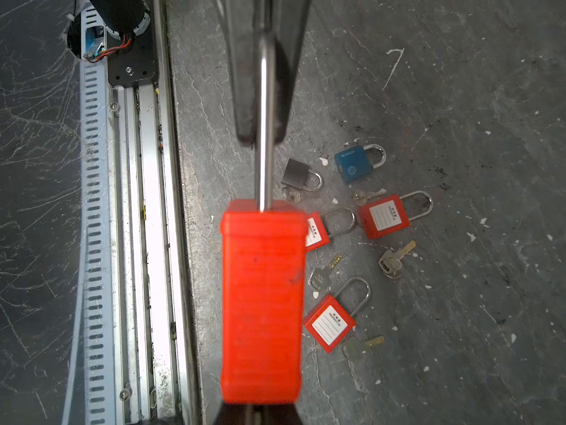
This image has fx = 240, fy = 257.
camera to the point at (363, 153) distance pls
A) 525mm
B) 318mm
B
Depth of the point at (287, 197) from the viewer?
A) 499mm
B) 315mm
B
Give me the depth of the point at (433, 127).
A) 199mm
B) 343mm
B
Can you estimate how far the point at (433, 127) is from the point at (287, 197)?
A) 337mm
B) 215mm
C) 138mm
B
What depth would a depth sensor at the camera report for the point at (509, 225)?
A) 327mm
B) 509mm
A
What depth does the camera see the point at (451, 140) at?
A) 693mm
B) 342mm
B
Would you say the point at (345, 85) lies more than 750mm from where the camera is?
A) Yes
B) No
B
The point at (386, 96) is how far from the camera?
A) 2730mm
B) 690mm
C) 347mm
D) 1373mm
C
